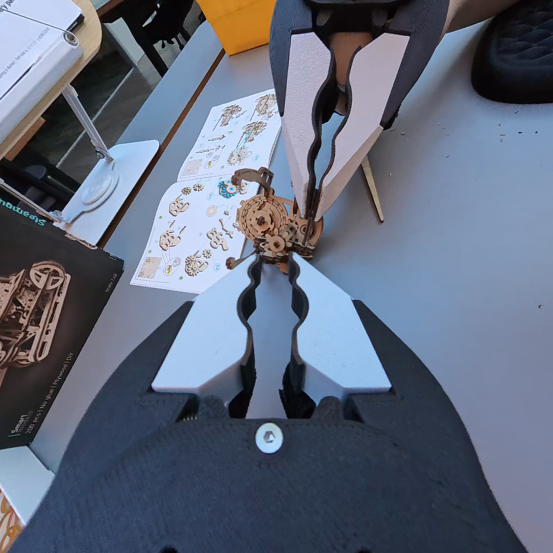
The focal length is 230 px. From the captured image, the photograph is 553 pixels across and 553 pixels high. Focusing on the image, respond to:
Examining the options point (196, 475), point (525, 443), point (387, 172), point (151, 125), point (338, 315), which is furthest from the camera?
point (151, 125)

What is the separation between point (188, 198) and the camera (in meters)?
0.28

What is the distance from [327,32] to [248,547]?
0.21 meters

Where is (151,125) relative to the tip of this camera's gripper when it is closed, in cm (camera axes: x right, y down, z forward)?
(-23.4, -26.9, 28.2)

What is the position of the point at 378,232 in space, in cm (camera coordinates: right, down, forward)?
(8.0, -3.5, 18.3)

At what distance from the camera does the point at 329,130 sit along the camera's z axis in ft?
0.82

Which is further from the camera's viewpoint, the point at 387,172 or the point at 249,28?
the point at 249,28

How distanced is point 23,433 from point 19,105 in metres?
0.33

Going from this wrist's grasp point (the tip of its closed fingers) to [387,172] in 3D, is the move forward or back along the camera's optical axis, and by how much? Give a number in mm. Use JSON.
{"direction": "forward", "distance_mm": 50}

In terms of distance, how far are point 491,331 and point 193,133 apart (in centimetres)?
42.7

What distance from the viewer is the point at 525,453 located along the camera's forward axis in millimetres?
110

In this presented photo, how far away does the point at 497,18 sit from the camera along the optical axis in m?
0.20

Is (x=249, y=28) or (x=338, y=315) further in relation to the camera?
(x=249, y=28)

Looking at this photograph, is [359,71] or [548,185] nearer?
[359,71]

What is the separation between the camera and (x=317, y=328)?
0.269 feet

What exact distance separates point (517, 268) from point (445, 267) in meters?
0.04

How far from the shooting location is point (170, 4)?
191.6cm

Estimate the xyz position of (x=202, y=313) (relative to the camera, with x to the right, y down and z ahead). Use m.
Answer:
(-0.029, 0.014, 0.089)

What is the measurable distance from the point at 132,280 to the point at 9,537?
0.23m

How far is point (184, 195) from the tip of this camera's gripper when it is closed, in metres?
0.20

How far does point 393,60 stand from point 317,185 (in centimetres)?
11.0

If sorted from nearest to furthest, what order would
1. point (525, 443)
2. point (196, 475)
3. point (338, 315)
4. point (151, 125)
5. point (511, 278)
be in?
1. point (196, 475)
2. point (338, 315)
3. point (525, 443)
4. point (511, 278)
5. point (151, 125)

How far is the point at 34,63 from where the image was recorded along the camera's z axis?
246 mm

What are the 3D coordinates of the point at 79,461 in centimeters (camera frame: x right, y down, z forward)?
(-4.3, 4.0, 5.0)

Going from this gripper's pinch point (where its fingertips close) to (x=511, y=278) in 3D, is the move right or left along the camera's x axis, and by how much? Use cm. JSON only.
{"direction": "right", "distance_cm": 14.2}

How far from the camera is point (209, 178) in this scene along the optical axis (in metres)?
0.29

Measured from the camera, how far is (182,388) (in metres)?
0.06
